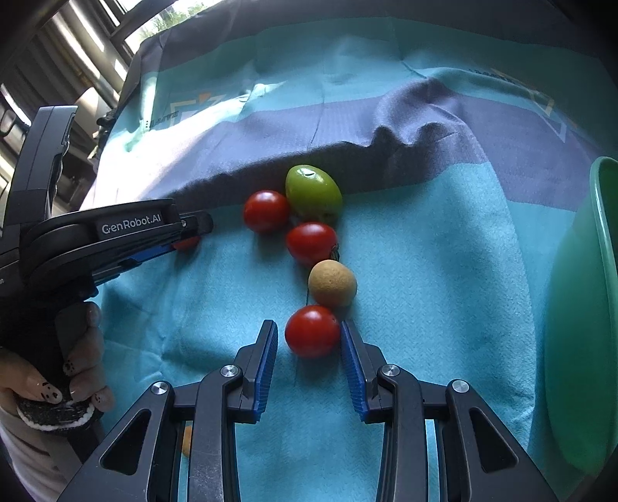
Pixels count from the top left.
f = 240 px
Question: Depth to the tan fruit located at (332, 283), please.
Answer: 12 cm.

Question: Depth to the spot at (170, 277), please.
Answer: 18 cm.

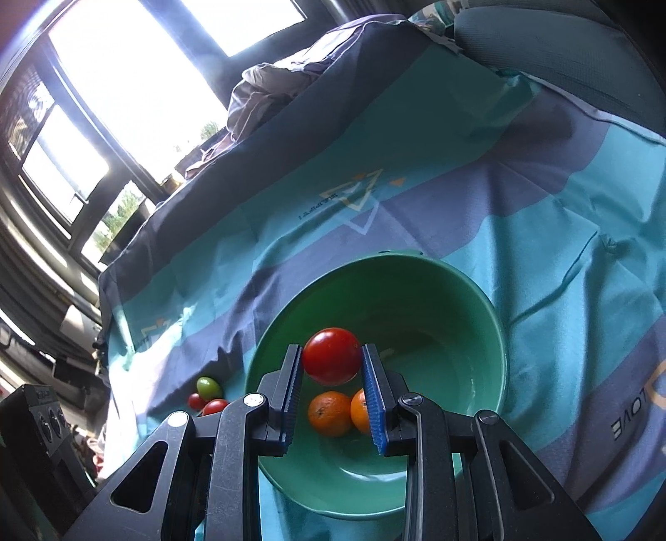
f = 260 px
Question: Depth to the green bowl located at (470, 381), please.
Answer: 17 cm.

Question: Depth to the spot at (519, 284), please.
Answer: 21 cm.

